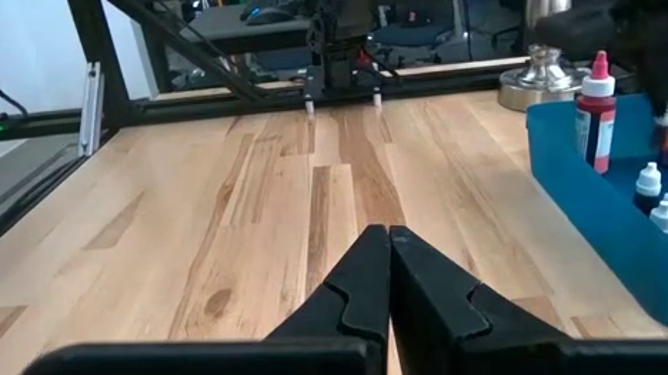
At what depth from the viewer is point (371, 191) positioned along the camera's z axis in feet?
1.574

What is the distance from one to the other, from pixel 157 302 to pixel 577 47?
14.26 inches

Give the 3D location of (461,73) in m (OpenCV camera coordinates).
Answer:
(0.223, -0.199, 0.792)

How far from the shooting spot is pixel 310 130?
0.658m

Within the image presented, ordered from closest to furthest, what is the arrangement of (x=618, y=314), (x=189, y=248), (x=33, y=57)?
1. (x=618, y=314)
2. (x=189, y=248)
3. (x=33, y=57)

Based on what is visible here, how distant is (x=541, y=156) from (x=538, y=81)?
0.234m

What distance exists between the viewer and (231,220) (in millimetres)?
459

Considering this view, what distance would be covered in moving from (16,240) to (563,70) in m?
0.705

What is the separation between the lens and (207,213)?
480 mm

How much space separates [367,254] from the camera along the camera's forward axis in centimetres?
8.8

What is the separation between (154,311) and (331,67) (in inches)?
19.22

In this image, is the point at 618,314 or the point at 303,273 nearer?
the point at 618,314

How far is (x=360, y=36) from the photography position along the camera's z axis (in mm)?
695

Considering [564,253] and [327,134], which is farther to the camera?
[327,134]

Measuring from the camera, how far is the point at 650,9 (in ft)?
0.999

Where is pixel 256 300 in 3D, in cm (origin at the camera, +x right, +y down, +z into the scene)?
(-5.8, 8.4, 35.2)

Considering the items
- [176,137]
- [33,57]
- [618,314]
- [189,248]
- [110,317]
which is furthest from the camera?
[33,57]

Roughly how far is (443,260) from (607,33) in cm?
30.7

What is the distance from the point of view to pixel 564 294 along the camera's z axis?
0.320m

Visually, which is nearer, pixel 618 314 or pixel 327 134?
pixel 618 314

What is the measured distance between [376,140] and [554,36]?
30.2cm

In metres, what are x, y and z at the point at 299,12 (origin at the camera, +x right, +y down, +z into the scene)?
(-0.092, -0.465, 1.205)

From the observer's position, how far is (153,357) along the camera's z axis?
0.119 feet
